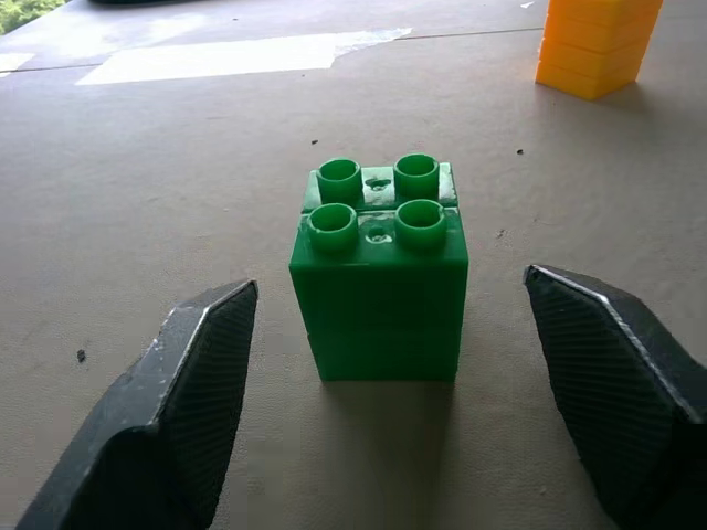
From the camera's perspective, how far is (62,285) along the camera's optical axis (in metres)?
0.135

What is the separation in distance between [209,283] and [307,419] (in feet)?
0.181

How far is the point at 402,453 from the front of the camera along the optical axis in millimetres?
89

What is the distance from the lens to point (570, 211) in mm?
136

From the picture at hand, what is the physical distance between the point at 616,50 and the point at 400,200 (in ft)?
0.512

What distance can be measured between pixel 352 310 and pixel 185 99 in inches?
7.99

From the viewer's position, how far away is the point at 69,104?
9.91 inches

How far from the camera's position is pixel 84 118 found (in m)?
0.233

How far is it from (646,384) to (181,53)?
1.098 ft

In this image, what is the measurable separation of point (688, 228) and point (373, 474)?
0.376 feet

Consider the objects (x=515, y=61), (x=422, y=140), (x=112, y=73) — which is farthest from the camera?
(x=112, y=73)

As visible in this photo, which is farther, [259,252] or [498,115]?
[498,115]

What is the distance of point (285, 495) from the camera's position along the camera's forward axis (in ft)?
0.266

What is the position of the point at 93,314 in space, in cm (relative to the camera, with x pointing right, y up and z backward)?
(-7.5, -1.4, -12.4)

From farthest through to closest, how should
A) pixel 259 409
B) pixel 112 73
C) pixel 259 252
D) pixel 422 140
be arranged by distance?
pixel 112 73 > pixel 422 140 > pixel 259 252 > pixel 259 409

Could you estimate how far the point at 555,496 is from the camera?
76 millimetres

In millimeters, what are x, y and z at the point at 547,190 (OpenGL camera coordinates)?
(65, 26, -146)

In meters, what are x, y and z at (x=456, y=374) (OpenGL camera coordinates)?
(0.023, -0.025, -0.099)

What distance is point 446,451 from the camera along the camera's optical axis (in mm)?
87

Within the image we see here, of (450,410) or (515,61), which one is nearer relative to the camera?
(450,410)

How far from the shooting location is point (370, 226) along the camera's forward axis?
89 millimetres

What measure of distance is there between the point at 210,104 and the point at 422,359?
0.636 feet

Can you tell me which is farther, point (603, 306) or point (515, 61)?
point (515, 61)
